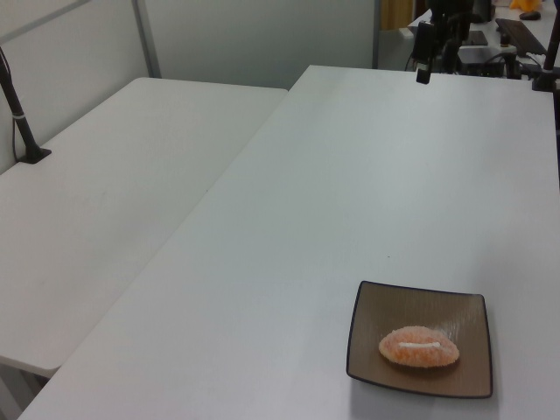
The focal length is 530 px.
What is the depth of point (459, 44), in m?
0.93
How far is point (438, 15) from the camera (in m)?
0.85
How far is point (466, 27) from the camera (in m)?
0.93
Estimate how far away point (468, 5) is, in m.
0.84
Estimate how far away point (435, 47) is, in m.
0.87
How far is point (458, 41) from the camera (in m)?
0.92
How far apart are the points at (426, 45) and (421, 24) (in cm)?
3.4
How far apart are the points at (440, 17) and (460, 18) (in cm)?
7.0
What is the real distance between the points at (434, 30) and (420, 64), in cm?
6.5
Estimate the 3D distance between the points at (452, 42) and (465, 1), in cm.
11.4
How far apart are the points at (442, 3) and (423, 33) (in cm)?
5.3
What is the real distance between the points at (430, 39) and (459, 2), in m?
0.07
